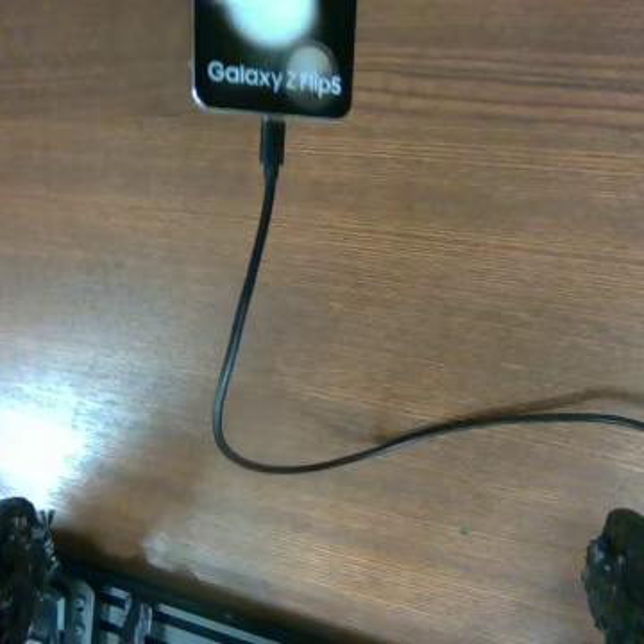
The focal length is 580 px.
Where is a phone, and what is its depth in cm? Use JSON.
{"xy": [271, 43], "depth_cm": 24.2}
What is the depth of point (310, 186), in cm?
35.5
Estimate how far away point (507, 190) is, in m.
0.318
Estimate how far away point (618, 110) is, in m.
0.298
